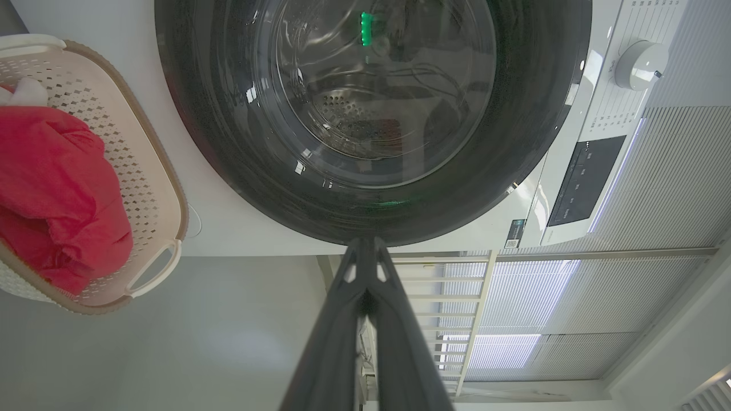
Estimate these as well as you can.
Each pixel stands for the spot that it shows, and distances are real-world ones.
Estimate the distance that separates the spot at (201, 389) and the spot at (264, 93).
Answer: The distance is about 0.699 meters.
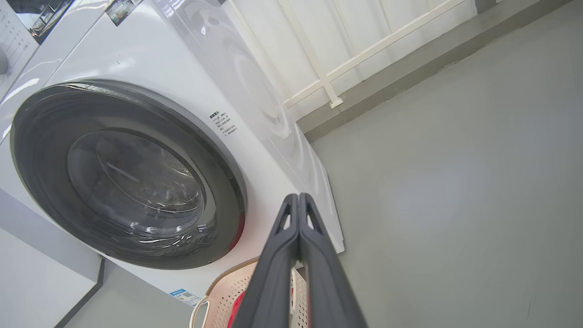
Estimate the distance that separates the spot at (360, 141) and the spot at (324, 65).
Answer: The distance is about 0.530 meters.
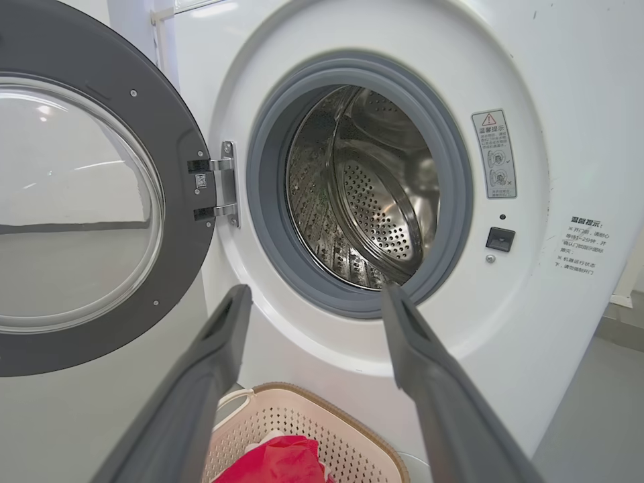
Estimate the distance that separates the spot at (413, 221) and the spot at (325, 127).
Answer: The distance is about 0.289 meters.
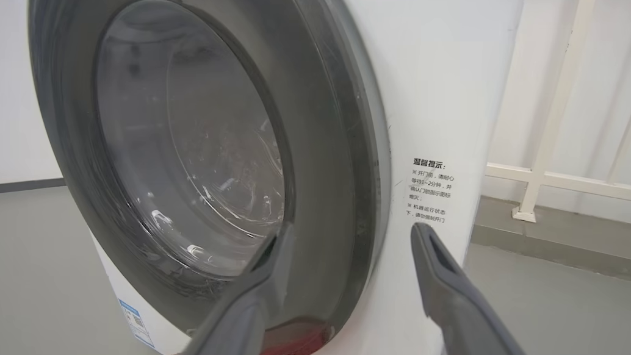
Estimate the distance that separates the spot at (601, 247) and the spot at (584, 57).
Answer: The distance is about 0.571 meters.
